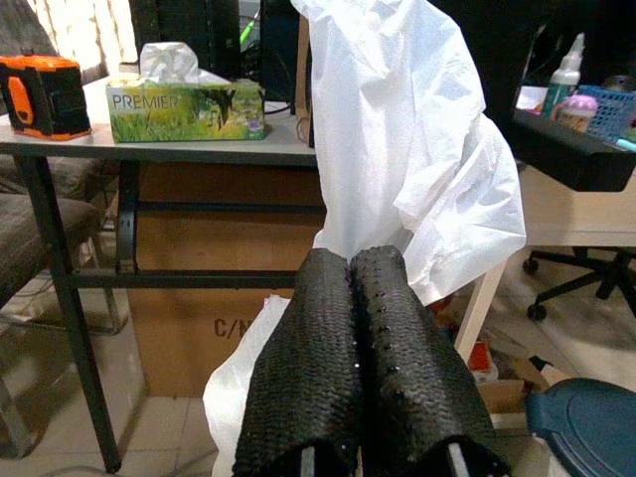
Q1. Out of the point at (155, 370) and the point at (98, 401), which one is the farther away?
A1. The point at (155, 370).

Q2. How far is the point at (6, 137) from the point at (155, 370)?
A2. 23.8 in.

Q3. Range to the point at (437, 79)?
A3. 4.2 in.

